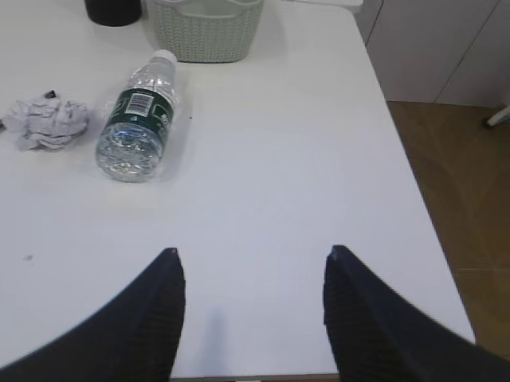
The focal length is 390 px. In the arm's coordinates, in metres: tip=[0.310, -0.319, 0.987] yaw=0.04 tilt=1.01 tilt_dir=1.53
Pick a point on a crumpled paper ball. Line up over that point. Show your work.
Crumpled paper ball: at (46, 121)
Spot straight below the gripper: (214, 365)
Gap right in the picture ≈ -0.173 m
Gap up in the picture ≈ 0.216 m
Picture right, in the arm's axes = (cos(yaw), sin(yaw)) = (cos(0.04), sin(0.04)) = (0.999, 0.040)
Picture up, in the arm's axes = (-sin(yaw), cos(yaw)) = (-0.040, 0.999)
Move = gap right × picture right + gap up × picture up = -0.173 × (0.999, 0.040) + 0.216 × (-0.040, 0.999) = (-0.181, 0.209) m
Target = tip + move = (0.310, -0.319) + (-0.181, 0.209) = (0.129, -0.110) m
Length of the move = √((-0.181)² + 0.209²) = 0.276 m
Already lined up (within 0.02 m)? 0.276 ≥ 0.02, so no
